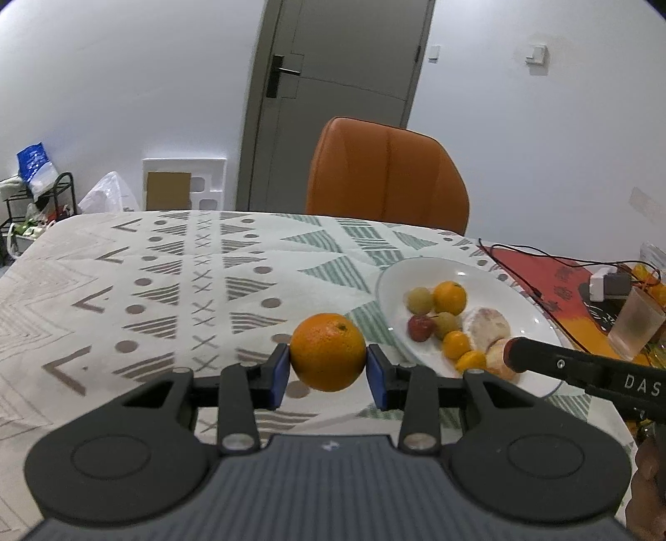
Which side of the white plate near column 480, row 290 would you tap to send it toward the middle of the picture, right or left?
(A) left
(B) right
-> (B) right
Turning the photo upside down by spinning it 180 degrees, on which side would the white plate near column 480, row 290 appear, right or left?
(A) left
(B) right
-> (A) left
